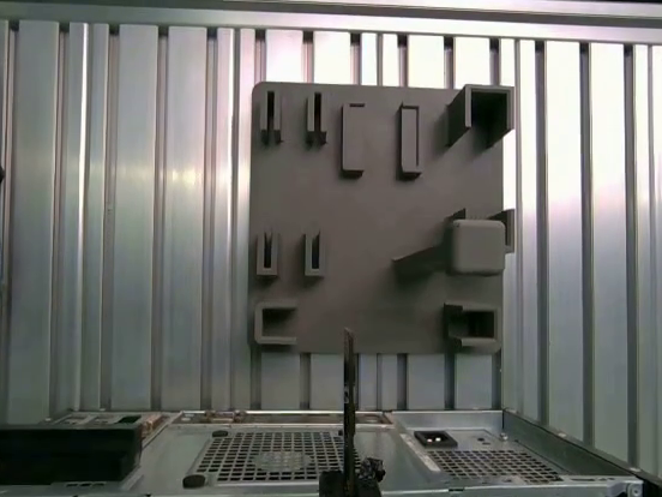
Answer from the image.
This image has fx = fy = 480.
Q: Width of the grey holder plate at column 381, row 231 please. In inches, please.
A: 7.8 inches
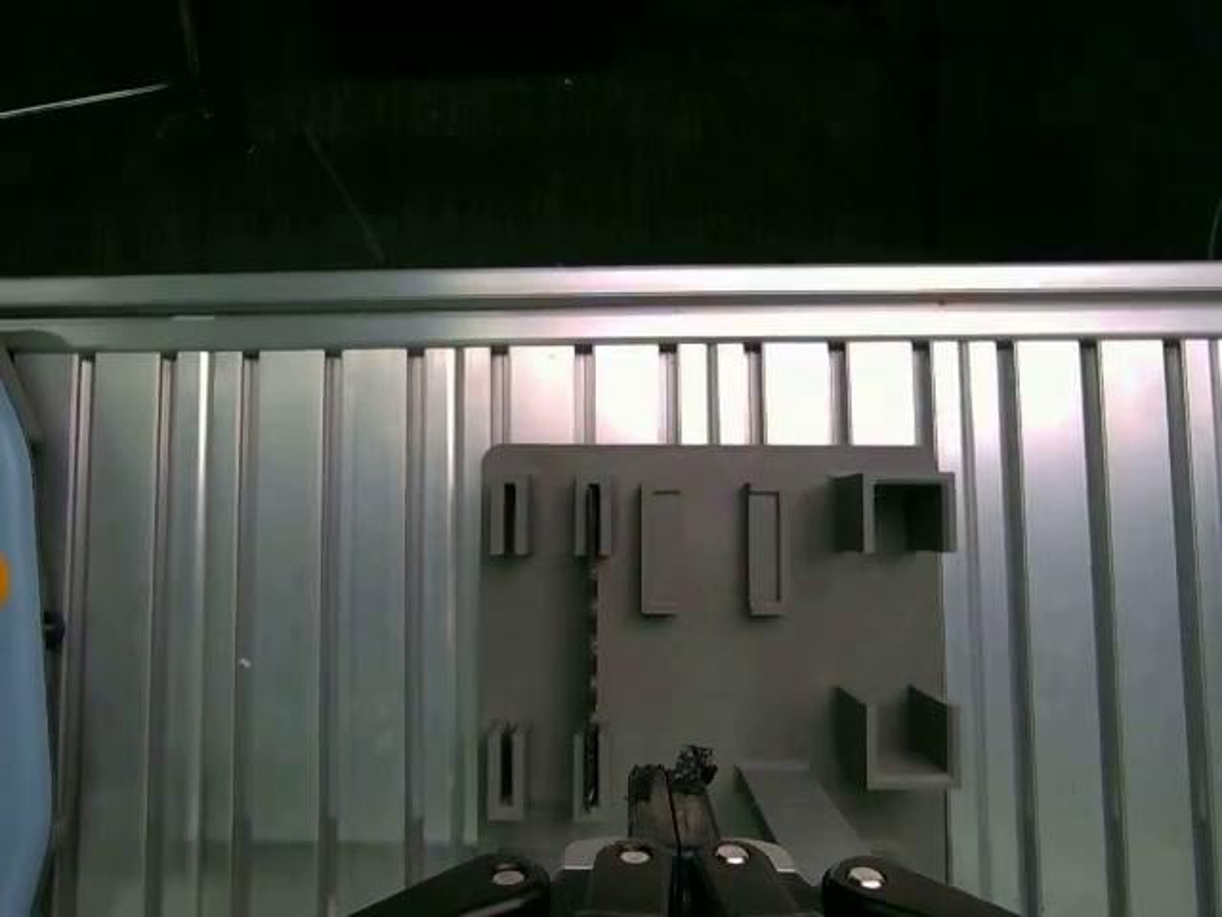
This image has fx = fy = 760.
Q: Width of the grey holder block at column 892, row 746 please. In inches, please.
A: 2.0 inches
